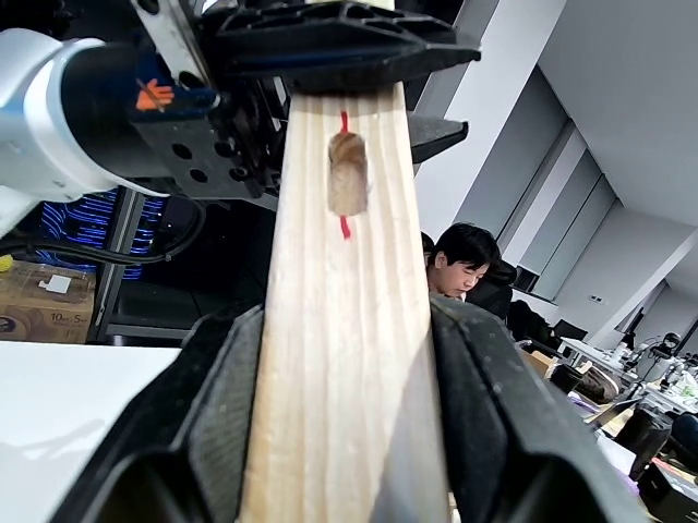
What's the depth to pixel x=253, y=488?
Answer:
~6.5 centimetres
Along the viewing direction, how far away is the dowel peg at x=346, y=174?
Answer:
~9.7 centimetres
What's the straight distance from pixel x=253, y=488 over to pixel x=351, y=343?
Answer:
~3.4 centimetres
